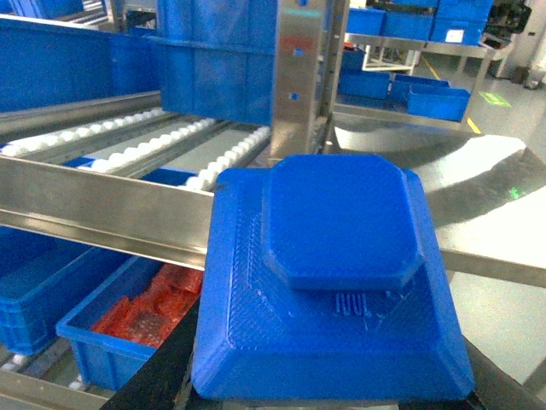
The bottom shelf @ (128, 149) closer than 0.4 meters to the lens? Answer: no
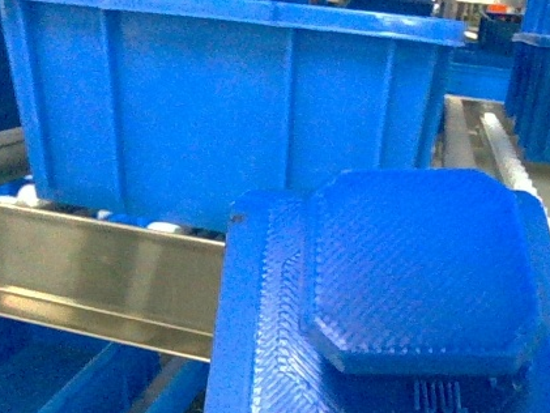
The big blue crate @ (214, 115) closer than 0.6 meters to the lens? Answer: yes
